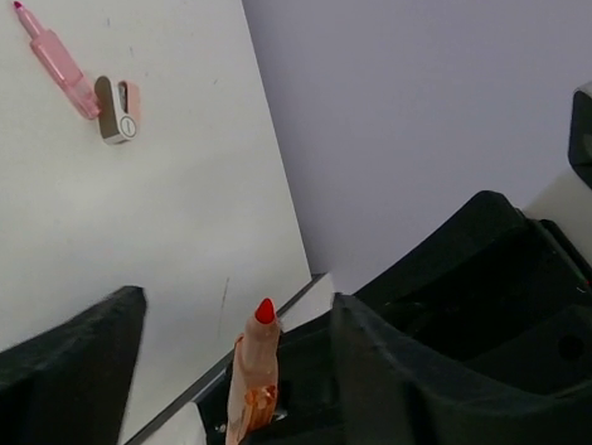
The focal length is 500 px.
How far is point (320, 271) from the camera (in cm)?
85.6
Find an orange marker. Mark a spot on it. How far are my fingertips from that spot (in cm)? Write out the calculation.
Where the fingertips would meet: at (234, 300), depth ≈ 14.9 cm
Orange marker: at (252, 391), depth ≈ 18.7 cm
Forward = object depth - fingertip depth = 18.7 - 14.9 = 3.8 cm
Right of the fingertips ≈ 0.5 cm
Down from the fingertips ≈ 3.9 cm
Total distance = sqrt(forward^2 + right^2 + down^2) = sqrt(3.8^2 + 0.5^2 + 3.9^2) = 5.5 cm
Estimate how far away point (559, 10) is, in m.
0.589
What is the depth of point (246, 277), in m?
0.668
